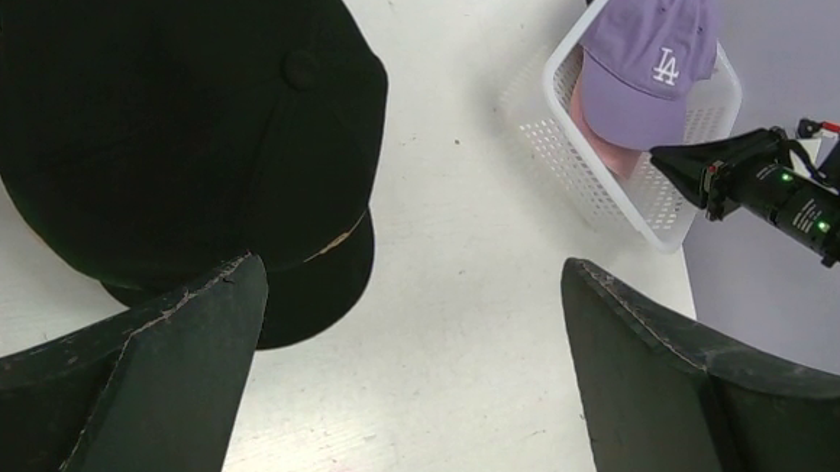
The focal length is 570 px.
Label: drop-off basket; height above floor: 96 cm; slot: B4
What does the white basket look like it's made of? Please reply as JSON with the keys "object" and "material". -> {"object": "white basket", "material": "plastic"}
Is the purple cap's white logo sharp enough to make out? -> Yes, it's readable
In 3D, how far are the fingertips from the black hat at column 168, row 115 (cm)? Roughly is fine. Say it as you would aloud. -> thirteen centimetres
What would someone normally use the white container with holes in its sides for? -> It is a basket, normally used for holding and carrying or storing things.
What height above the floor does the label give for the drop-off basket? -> 96 cm
